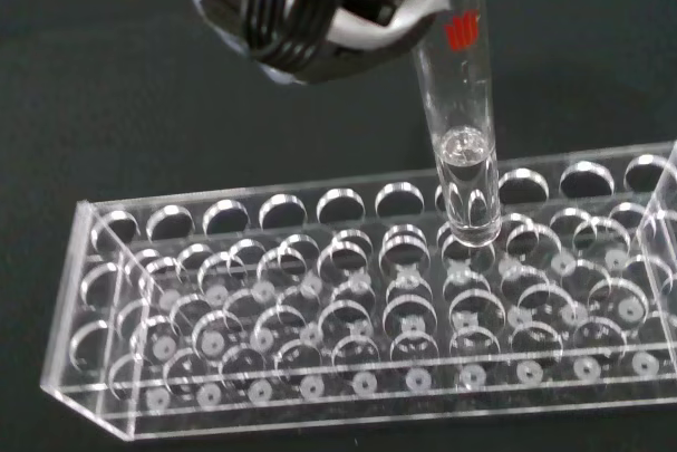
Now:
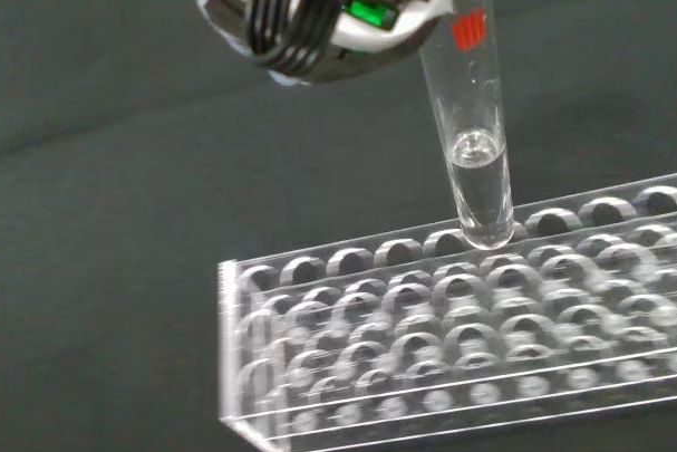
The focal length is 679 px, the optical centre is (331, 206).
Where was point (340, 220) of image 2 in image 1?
[242, 174]
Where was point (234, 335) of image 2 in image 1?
[81, 290]
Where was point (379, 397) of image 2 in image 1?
[253, 376]
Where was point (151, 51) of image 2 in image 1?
out of view
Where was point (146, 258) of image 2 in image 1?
[17, 195]
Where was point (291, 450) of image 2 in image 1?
[145, 427]
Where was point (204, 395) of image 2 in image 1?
hidden
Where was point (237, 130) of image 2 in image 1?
[142, 62]
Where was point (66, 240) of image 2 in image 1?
out of view
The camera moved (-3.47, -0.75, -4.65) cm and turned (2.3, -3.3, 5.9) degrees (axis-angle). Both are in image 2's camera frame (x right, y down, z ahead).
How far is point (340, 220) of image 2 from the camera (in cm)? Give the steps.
Match in image 1: (242, 174)
Lens distortion: small
Corrected for the turn = (242, 174) rotated by (-2.3, 3.3, -5.9) degrees = (280, 209)
Disparity in x = 280 - 340 = -60 px
Pixels from centre = 280 - 331 = -51 px
Depth = (focal length · move right - pixels from centre · move ahead) / disparity = (679 · (-3.47) - (-51) · (-4.65)) / (-60) = (-2356.13 - 237.15) / (-60) = -2593.28 / (-60) = 43.2 cm
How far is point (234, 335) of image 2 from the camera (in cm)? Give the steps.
Match in image 1: (81, 290)
Lens distortion: small
Corrected for the turn = (81, 290) rotated by (-2.3, 3.3, -5.9) degrees = (134, 339)
Disparity in x = 134 - 234 = -100 px
Pixels from centre = 134 - 331 = -197 px
Depth = (focal length · move right - pixels from centre · move ahead) / disparity = (679 · (-3.47) - (-197) · (-4.65)) / (-100) = (-2356.13 - 916.05) / (-100) = -3272.18 / (-100) = 32.7 cm
